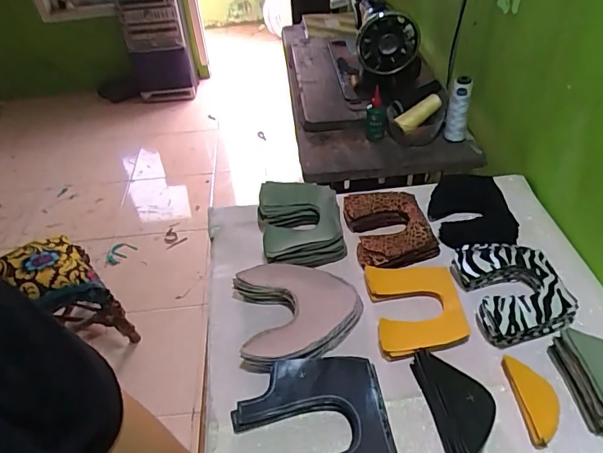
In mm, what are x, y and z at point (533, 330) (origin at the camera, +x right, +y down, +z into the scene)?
(317, 141, 655)

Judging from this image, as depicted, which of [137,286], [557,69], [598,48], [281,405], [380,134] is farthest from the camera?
[137,286]

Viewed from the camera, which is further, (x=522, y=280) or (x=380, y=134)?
(x=380, y=134)

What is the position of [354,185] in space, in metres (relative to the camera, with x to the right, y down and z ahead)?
(0.114, -0.089, 1.039)

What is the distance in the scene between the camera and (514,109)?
1.043 metres

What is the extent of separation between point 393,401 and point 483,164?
0.612m

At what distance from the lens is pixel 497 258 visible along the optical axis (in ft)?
2.405

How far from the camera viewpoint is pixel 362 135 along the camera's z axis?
42.62 inches

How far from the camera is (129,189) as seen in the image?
2431 mm

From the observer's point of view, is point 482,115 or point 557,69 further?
point 482,115

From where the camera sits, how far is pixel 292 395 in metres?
0.608

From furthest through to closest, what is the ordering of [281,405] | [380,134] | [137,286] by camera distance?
[137,286] → [380,134] → [281,405]

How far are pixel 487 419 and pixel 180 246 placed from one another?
1.607 m

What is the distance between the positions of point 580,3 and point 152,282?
62.87 inches

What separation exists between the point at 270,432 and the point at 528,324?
0.372 meters

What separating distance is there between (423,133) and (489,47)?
27.5 cm

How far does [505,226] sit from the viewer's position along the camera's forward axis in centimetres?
81.3

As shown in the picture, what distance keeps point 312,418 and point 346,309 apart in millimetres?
149

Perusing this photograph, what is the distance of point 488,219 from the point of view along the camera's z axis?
0.831 m

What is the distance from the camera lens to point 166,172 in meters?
2.675

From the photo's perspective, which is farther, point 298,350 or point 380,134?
point 380,134

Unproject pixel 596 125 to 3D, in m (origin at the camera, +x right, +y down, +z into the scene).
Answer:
(0.466, -0.159, 0.758)

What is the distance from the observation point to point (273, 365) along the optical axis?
630 mm
